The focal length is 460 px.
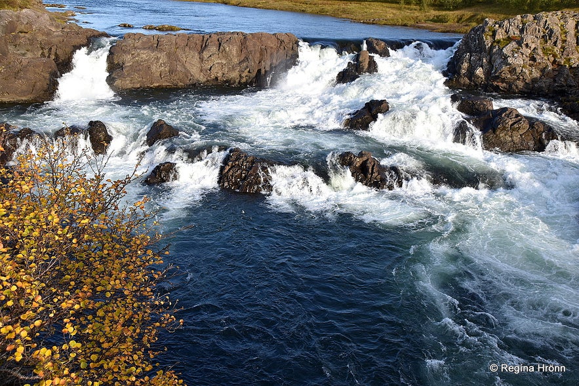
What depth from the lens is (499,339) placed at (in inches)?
723

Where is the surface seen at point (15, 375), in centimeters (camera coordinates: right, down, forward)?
(-592, 394, 988)

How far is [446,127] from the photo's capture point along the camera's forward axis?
38062mm

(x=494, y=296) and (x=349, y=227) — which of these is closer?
(x=494, y=296)

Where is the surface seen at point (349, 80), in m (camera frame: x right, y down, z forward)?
(6.60, -12.40, 50.56)

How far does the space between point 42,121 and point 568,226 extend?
4050 cm

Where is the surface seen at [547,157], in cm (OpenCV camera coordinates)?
(1951, -268, 3462)

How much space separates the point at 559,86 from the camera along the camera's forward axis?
43406 mm

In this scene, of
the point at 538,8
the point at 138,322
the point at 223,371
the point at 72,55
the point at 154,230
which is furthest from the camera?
the point at 538,8

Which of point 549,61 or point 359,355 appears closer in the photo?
point 359,355

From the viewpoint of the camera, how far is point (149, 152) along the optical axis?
35000 millimetres

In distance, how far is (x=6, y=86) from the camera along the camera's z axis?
44.2 m

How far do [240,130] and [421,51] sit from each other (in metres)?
29.1

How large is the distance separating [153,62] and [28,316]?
45889mm

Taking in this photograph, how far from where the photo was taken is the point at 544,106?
4138 centimetres

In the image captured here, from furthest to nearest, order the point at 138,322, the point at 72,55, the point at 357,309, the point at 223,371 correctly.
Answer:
the point at 72,55
the point at 357,309
the point at 223,371
the point at 138,322

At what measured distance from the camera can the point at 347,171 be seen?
3183 cm

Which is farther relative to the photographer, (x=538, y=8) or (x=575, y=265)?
(x=538, y=8)

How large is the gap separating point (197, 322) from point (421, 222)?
14625mm

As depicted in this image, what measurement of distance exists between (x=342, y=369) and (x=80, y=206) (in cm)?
1089

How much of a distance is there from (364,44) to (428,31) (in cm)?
2649

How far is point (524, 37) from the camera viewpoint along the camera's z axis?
149 feet

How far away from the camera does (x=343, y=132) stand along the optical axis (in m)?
39.4
